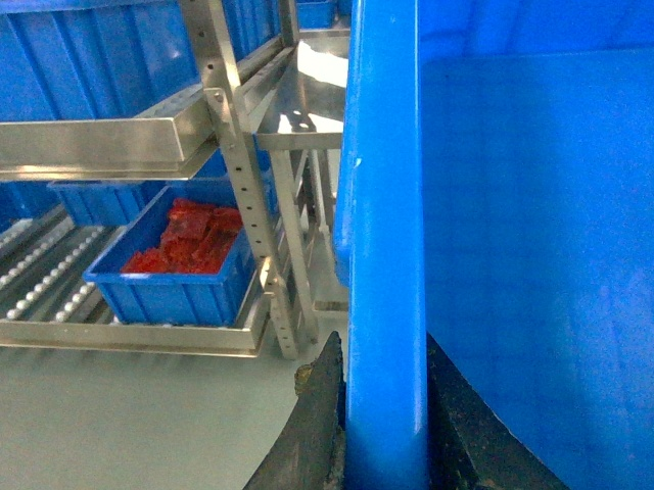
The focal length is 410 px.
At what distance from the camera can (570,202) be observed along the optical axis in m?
0.248

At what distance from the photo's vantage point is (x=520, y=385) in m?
0.213

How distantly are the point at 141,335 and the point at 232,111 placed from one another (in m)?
0.597

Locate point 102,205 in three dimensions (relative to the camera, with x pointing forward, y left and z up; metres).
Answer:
(1.346, 0.764, 0.162)

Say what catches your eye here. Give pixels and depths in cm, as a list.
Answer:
- metal shelf (236, 154): 78.4 cm
- blue box (92, 60): 58.7 cm

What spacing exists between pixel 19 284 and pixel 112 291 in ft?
1.450

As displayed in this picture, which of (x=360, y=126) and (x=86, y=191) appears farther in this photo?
(x=86, y=191)

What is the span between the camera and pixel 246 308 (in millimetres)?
1034

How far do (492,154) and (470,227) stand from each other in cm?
5.3

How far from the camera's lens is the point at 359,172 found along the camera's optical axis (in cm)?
8.8

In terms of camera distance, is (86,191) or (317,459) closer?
(317,459)

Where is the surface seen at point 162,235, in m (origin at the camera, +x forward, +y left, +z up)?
(1.206, 0.507, 0.058)

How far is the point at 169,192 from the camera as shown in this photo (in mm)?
1283

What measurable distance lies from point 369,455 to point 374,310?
2.5 cm

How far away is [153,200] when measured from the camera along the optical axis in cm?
123.3

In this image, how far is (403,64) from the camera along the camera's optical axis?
9.8cm

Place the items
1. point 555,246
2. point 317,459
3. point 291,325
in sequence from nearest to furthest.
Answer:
point 317,459 < point 555,246 < point 291,325

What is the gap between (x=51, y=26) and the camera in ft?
1.811
